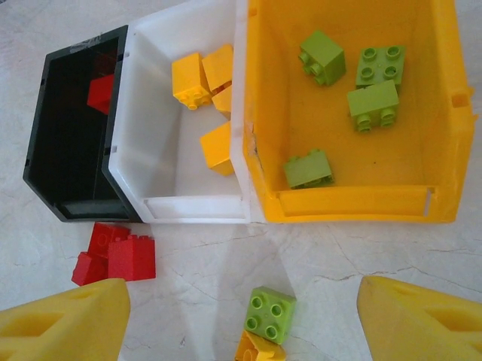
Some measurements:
Query: is there a black plastic bin here
Yes or no?
Result: yes
Query: Locate a loose lime green brick and estimate the distance from the camera (m). If something is missing from the image, reply "unknown".
Result: (270, 314), 0.220 metres
